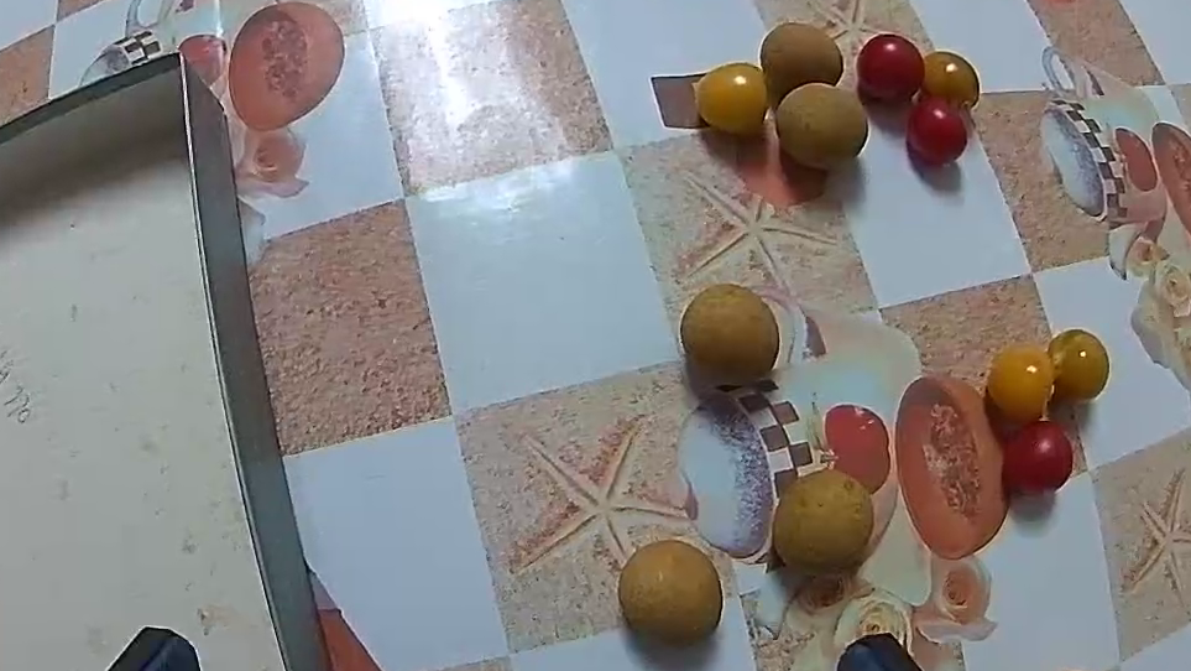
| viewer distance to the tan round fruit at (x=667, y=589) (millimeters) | 174 |
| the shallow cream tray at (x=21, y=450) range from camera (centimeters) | 20.4 |
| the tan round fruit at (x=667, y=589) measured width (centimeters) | 2.5 |
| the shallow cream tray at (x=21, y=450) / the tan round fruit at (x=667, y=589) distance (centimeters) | 19.6 |
